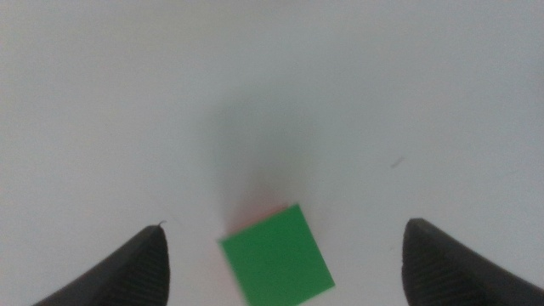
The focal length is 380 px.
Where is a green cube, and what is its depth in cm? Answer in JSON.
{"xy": [274, 257], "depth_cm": 20.4}
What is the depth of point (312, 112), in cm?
33.3
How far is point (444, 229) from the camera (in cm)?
32.1
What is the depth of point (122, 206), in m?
0.30
